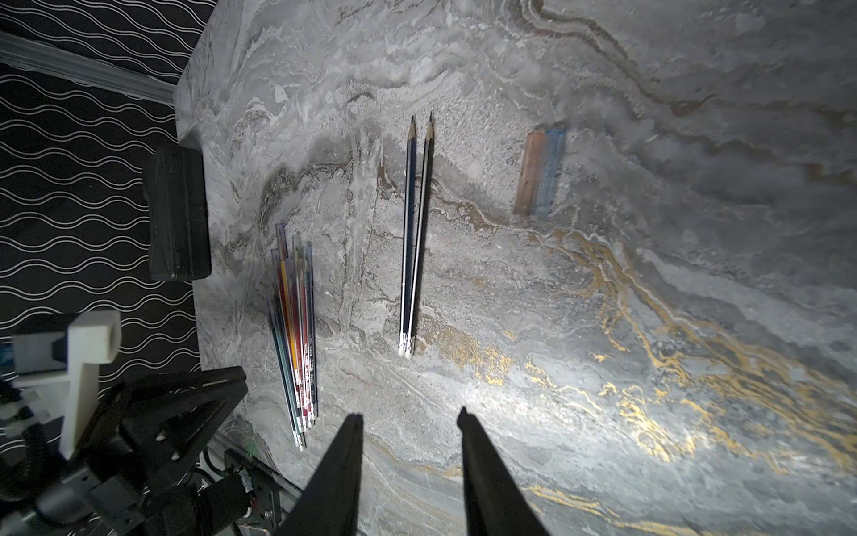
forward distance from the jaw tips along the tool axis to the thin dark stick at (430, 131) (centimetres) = 18.6
